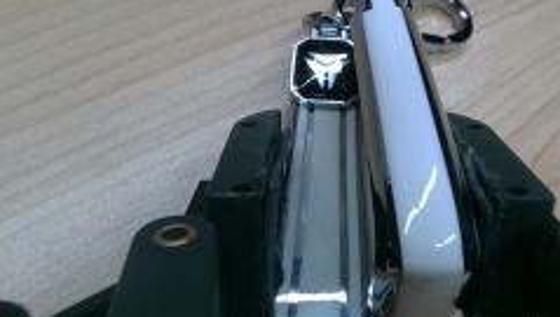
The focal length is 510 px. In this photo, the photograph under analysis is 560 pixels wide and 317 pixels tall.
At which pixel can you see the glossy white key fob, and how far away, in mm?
(411, 160), 79 mm

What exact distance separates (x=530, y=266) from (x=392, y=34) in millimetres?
48

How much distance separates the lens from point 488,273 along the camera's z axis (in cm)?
7.5

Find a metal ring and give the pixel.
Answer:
(444, 19)

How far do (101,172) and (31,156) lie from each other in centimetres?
1.7

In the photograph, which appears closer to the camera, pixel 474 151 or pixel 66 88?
pixel 474 151

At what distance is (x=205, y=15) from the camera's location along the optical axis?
0.472 ft

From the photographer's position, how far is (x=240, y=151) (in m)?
0.088

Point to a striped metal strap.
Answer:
(315, 231)

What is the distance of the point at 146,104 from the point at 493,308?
0.300 ft

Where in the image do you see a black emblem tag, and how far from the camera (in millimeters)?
(326, 69), 108 millimeters

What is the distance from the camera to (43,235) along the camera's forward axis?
0.367 feet

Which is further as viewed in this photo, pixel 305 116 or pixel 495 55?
pixel 495 55

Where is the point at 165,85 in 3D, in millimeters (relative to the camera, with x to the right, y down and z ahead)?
(-29, -19, 132)

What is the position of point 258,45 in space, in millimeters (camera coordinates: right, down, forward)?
(-6, -31, 141)

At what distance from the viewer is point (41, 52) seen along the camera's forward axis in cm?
13.3

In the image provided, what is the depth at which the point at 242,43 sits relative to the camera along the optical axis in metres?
0.140

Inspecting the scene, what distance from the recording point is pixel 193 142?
0.125 metres

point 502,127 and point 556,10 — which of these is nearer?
point 502,127

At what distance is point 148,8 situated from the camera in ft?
0.470
